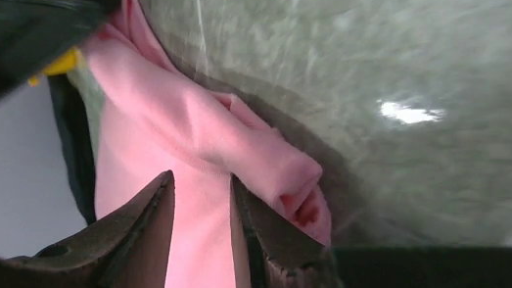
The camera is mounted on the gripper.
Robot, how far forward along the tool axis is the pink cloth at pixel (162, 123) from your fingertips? 1.3 in
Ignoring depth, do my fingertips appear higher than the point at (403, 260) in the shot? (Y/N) Y
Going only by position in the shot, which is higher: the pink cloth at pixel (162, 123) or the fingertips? the pink cloth at pixel (162, 123)
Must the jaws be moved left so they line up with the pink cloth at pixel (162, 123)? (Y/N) Y
